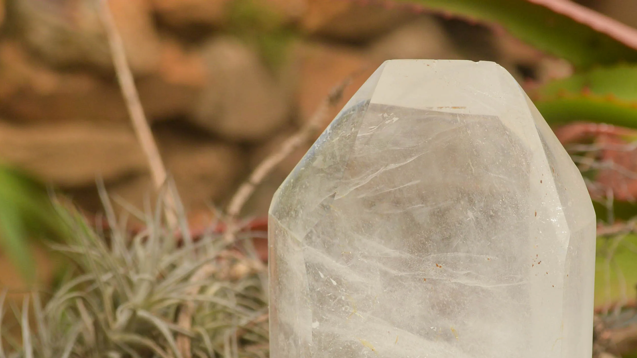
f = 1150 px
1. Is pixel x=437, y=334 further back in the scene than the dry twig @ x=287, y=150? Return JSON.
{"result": false}
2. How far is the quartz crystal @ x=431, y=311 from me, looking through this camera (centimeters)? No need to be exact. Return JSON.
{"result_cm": 27}
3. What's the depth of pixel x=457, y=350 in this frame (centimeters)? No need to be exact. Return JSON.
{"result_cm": 28}
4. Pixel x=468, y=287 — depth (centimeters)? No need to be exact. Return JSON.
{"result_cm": 27}
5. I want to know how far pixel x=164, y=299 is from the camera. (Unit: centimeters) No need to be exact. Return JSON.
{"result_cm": 34}
